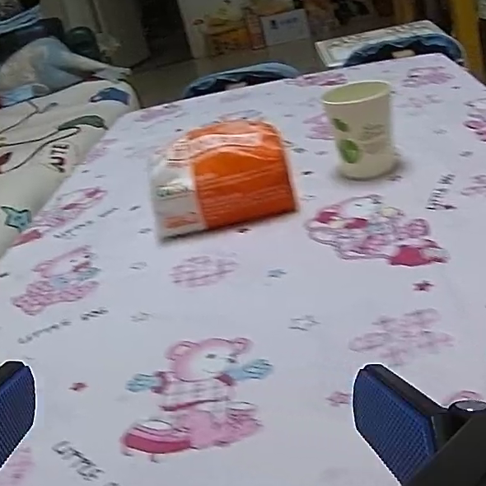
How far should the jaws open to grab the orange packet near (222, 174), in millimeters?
Around 94 millimeters across.
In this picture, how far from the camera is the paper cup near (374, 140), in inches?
Roughly 17 inches from the viewpoint.
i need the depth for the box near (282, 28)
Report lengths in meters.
About 3.45 meters from the camera.
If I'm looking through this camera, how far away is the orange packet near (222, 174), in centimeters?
Close to 41 centimeters.
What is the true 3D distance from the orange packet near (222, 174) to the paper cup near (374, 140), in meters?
approx 0.11 meters
